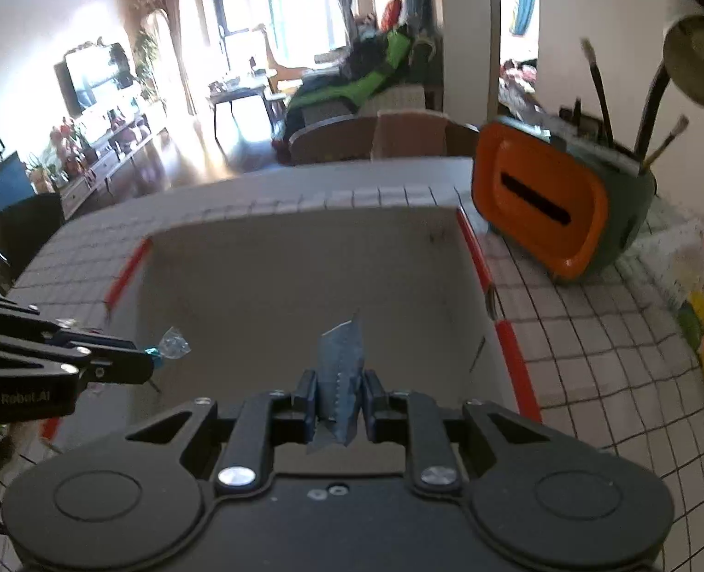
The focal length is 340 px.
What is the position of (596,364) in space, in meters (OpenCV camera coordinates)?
(0.235, 0.072, 0.262)

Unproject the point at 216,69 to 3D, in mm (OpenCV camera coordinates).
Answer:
(-1756, -2880, 3630)

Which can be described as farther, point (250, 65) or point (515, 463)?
point (250, 65)

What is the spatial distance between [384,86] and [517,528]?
197.7 centimetres

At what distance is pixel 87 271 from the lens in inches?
17.27

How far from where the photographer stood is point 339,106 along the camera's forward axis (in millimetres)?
1632

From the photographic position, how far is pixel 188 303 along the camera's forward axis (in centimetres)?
33.3

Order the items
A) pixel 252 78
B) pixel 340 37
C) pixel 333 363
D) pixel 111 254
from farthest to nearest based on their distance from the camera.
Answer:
pixel 340 37, pixel 252 78, pixel 111 254, pixel 333 363

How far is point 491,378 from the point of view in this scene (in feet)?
0.600

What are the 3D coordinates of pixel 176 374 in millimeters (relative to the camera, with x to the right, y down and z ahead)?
(-168, 83, 291)

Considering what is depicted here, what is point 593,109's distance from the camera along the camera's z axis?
63.4 cm

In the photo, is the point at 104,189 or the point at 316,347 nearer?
the point at 316,347

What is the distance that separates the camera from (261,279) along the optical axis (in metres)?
0.314

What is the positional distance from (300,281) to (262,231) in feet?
0.202

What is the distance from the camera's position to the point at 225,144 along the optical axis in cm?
308.7

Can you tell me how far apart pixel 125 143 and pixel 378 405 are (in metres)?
3.980

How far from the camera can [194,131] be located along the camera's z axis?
3.522m

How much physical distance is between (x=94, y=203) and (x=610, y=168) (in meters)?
3.466

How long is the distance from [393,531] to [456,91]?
2.216 metres

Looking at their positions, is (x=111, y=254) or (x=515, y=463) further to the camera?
(x=111, y=254)

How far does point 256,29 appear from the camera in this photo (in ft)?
11.411

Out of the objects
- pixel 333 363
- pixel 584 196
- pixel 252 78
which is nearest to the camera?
pixel 333 363

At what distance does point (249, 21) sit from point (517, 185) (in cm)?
484.1
